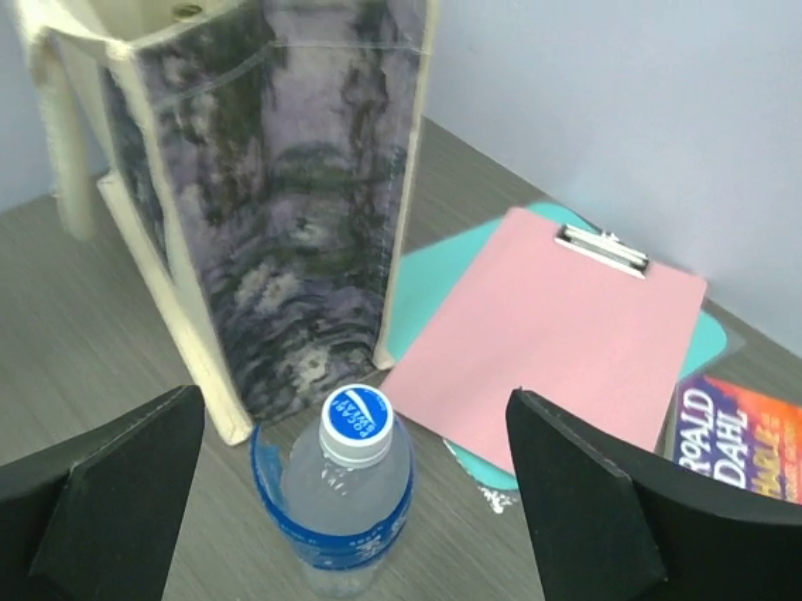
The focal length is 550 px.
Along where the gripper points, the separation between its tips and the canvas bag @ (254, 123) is 0.167 meters.
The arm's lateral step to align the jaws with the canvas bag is 0.050 meters to the left.
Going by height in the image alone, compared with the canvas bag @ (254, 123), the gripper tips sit lower.
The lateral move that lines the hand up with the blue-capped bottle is 0.003 meters to the left.
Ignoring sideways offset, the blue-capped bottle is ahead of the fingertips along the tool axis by 0.024 meters.
